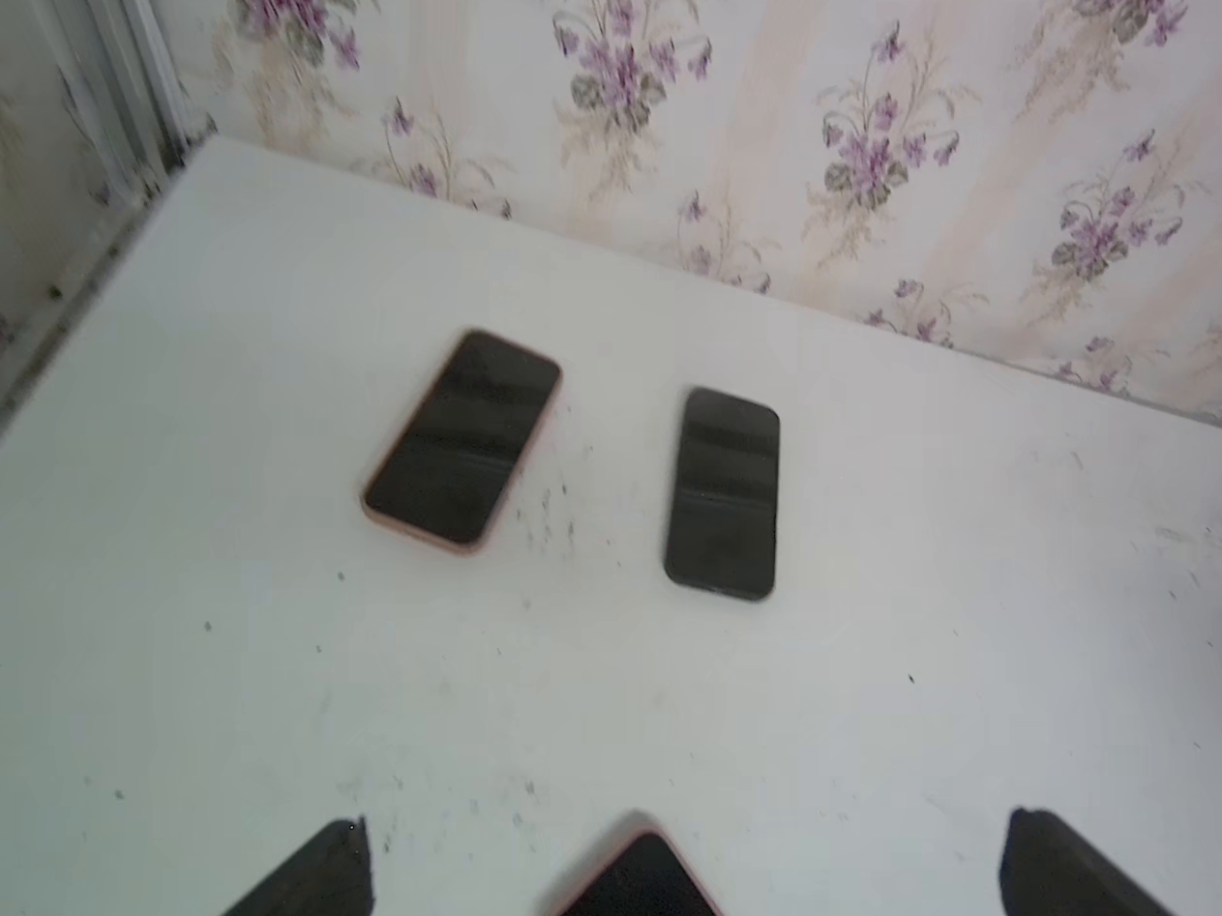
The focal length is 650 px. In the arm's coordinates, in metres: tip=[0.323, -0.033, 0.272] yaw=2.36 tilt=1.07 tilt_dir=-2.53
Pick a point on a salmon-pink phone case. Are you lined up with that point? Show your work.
Salmon-pink phone case: at (392, 523)
Spot straight below the gripper: (514, 912)
Offset right in the picture ≈ -0.093 m
Offset up in the picture ≈ 0.177 m
Picture right, in the arm's axes = (cos(yaw), sin(yaw)) = (cos(2.36), sin(2.36)) = (-0.710, 0.704)
Picture up, in the arm's axes = (-sin(yaw), cos(yaw)) = (-0.704, -0.710)
Move = offset right × picture right + offset up × picture up = -0.093 × (-0.710, 0.704) + 0.177 × (-0.704, -0.710) = (-0.059, -0.191) m
New position = tip + move = (0.323, -0.033) + (-0.059, -0.191) = (0.264, -0.224) m
Length of the move = √((-0.059)² + (-0.191)²) = 0.200 m
Lined up (within 0.02 m)? 0.200 ≥ 0.02, so no
